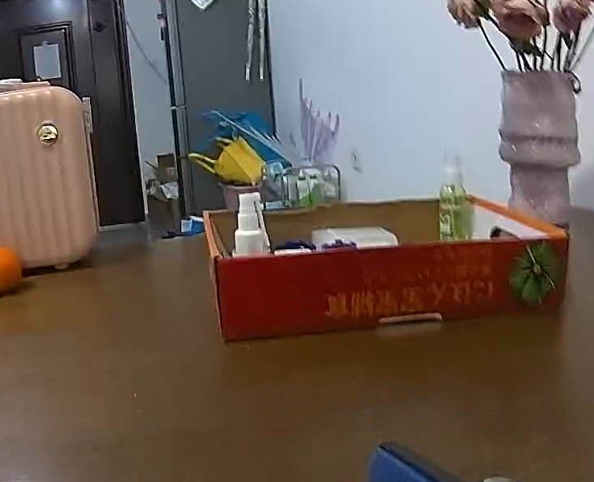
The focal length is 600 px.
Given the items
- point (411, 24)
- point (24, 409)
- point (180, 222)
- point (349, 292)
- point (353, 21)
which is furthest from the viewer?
point (180, 222)

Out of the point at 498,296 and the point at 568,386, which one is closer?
the point at 568,386

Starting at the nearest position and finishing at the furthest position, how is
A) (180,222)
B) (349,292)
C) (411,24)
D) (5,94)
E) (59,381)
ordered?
(59,381) → (349,292) → (5,94) → (411,24) → (180,222)

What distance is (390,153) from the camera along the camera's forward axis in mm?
1945

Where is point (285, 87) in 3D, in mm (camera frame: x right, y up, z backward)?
(-40, 788, -3024)

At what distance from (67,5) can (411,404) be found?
4881mm

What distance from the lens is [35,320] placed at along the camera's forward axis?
20.79 inches

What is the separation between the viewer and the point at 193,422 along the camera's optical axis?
0.346m

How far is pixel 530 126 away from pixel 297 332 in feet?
1.852

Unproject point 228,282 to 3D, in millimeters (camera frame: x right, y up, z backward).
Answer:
(-52, -31, -454)

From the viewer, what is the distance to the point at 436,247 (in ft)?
1.564

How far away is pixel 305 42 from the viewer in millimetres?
2611

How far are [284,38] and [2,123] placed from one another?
2.438 m

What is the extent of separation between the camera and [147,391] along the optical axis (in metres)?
0.385

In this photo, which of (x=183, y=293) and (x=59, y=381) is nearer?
(x=59, y=381)

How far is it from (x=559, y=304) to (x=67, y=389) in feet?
1.401

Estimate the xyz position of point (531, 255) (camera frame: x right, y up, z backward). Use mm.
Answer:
(206, -9, -497)

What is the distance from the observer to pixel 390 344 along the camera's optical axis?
45.4 cm

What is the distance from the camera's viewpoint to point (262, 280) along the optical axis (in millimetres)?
458

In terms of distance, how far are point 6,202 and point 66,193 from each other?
0.074 metres

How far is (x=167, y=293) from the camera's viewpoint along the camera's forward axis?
59.9 cm

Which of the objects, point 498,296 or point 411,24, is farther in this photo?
point 411,24

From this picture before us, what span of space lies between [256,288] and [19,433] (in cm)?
20.7
